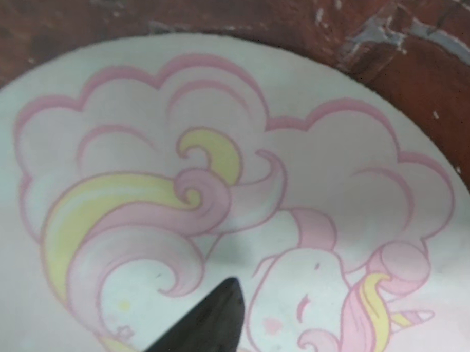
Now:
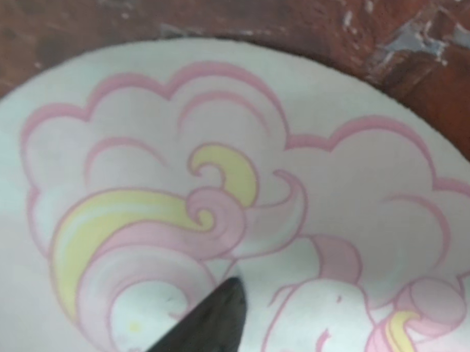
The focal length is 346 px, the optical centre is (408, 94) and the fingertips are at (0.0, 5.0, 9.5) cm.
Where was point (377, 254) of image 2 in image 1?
[350, 222]
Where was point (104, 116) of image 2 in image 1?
[96, 105]
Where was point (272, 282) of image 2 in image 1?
[256, 254]
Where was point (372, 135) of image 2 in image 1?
[343, 115]
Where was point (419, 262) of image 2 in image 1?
[387, 228]
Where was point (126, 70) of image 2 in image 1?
[117, 63]
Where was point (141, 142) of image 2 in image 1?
[131, 129]
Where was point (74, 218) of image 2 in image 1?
[66, 202]
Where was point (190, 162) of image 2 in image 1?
[178, 145]
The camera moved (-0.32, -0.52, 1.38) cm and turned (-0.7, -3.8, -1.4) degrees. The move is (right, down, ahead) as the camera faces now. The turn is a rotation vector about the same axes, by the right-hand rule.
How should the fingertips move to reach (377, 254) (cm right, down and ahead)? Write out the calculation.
Same point in image 1: (350, 222)
Lens distortion: small
With the camera's turn undone = (350, 222) rotated by (0.7, 3.8, 1.4) degrees = (371, 215)
Disparity in y = 215 - 254 = -39 px
Pixels from centre = 215 - 94 = 121 px
Depth = (focal length * move down - pixels from centre * move ahead) / disparity = (346 * (-0.52) - 121 * 1.38) / (-39) = (-179.92 - 166.98) / (-39) = -346.9 / (-39) = 8.9 cm
Right of the camera ≈ -0.8 cm
Down from the camera ≈ 3.9 cm
Offset = (right, down, depth) - fingertips = (-0.8, 3.9, 8.9) - (0.0, 5.0, 9.5) = (-0.8, -1.1, -0.6) cm
Is that point where the fingertips would close? maybe
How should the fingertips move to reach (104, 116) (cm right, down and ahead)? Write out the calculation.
Same point in image 1: (96, 105)
Lens distortion: small
With the camera's turn undone = (96, 105) rotated by (0.7, 3.8, 1.4) degrees = (135, 93)
Disparity in x = 135 - 104 = 31 px
Pixels from centre = 135 - 408 = -273 px
Depth = (focal length * move right - pixels from centre * move ahead) / disparity = (346 * (-0.32) - (-273) * 1.38) / 31 = (-110.72 - (-376.74)) / 31 = 266.02 / 31 = 8.6 cm
Right of the camera = (x - centre x) * depth / focal length = (104 - 408) * 8.6 / 346 = -7.6 cm
Down from the camera = (y - centre y) * depth / focal length = (116 - 94) * 8.6 / 346 = 0.5 cm
Offset = (right, down, depth) - fingertips = (-7.6, 0.5, 8.6) - (0.0, 5.0, 9.5) = (-7.6, -4.5, -0.9) cm
Is that point where the fingertips would close? no
